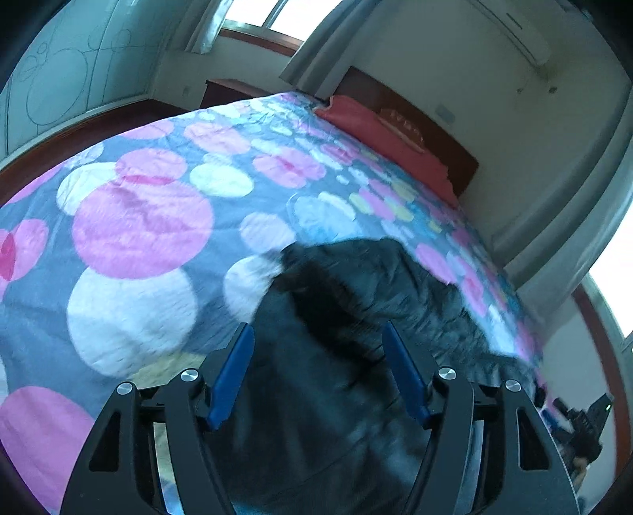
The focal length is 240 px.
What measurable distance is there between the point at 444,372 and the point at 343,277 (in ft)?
0.58

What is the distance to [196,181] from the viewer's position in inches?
11.33

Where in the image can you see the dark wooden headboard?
(411, 114)

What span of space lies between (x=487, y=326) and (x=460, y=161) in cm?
152.9

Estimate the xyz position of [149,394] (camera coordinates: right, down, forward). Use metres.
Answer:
(-0.062, 0.048, 0.063)

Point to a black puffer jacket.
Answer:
(356, 308)

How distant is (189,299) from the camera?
7.34 inches

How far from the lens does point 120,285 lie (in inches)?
6.04

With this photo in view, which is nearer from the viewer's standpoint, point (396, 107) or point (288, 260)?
point (288, 260)

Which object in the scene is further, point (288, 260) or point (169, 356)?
point (288, 260)

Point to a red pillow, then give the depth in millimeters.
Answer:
(380, 130), 1142 millimeters

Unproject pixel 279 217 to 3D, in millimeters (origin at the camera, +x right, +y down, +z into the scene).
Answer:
(-54, -66, 330)

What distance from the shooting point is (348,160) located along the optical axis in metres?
0.71

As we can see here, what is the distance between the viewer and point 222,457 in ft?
0.38

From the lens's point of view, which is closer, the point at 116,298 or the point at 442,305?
the point at 116,298

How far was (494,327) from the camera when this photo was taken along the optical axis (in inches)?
20.17

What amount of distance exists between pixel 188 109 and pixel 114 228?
1.99 m

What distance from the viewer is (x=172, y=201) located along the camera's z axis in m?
0.24

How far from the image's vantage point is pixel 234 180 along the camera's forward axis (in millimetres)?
334

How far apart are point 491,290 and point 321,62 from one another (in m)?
1.53
